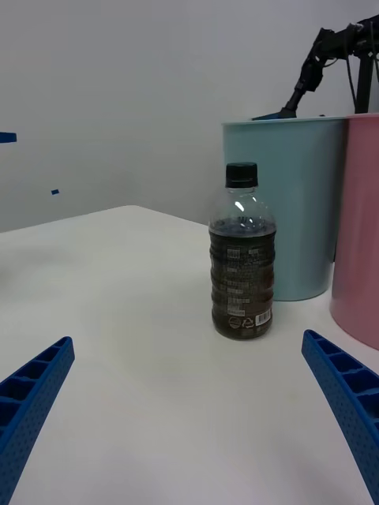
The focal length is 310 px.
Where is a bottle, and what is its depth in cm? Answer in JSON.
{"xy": [242, 253], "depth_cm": 29.7}
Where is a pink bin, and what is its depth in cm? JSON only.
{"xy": [355, 282], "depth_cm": 31.4}
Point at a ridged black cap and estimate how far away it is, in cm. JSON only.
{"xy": [234, 174], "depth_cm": 29.1}
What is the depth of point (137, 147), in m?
1.518
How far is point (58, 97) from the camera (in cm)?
123.5
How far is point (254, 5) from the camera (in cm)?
173.1
